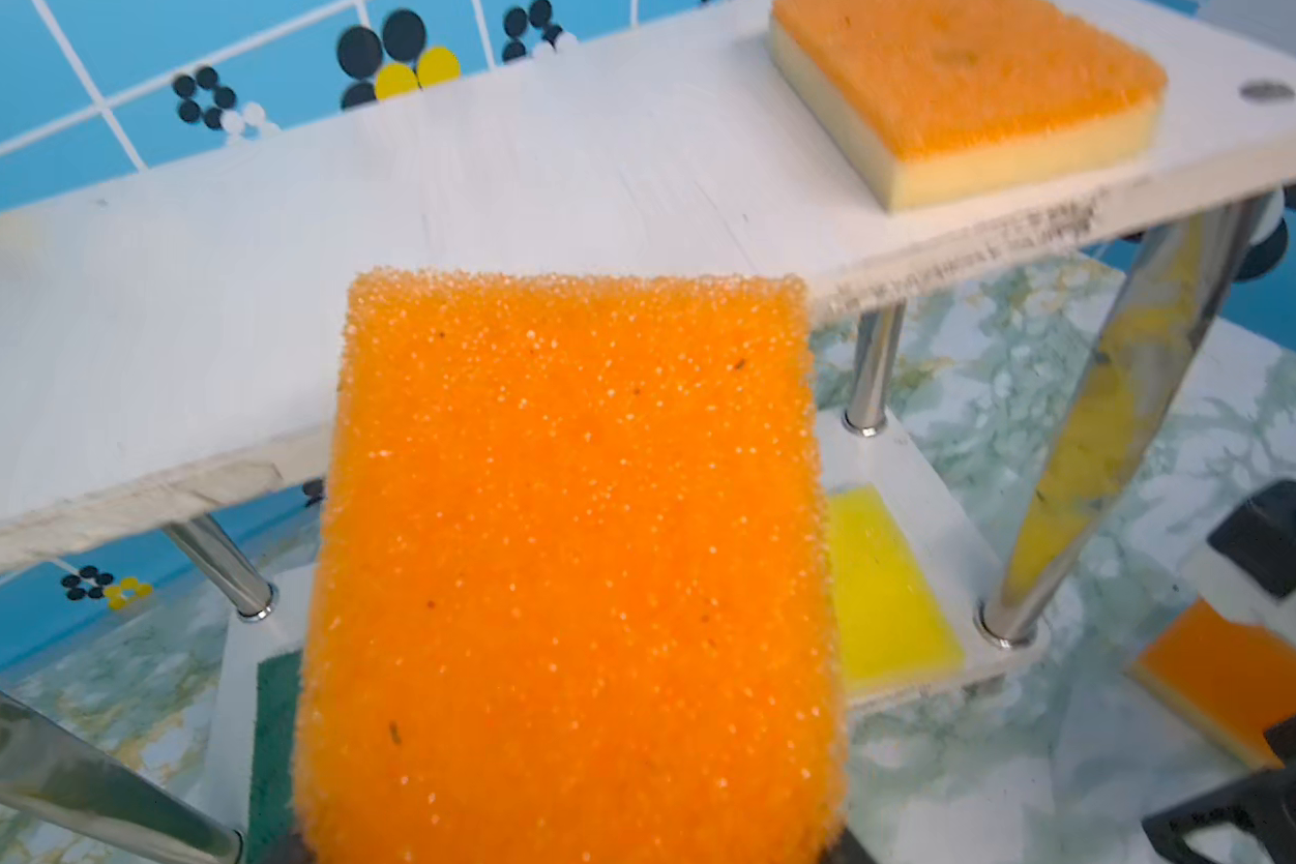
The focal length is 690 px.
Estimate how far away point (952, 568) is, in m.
0.422
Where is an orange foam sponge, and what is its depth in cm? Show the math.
Position in the image: (569, 762)
Opposite edges: (303, 680), (834, 680)
Size in pixels = 834 − 303 = 531 px
Physical size ≈ 6.6 cm
Distance from the camera = focal length × physical size / size in pixels = 690 × 6.6 / 531 = 8.6 cm
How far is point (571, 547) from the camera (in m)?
0.091
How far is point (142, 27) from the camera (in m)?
0.430
